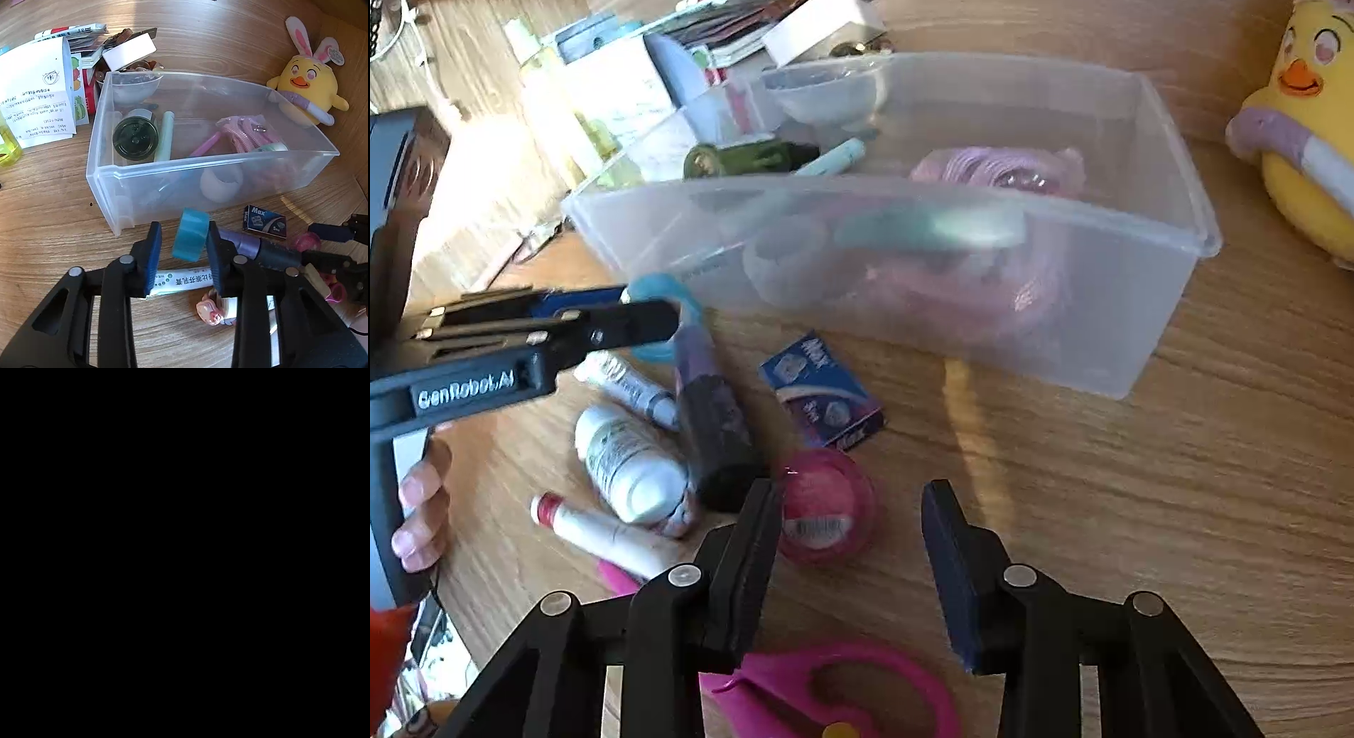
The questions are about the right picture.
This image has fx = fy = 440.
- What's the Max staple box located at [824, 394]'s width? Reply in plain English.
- About 2.6 centimeters, judging by the image.
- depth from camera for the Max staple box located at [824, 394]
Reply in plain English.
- The camera is 15.5 centimeters from the Max staple box located at [824, 394].
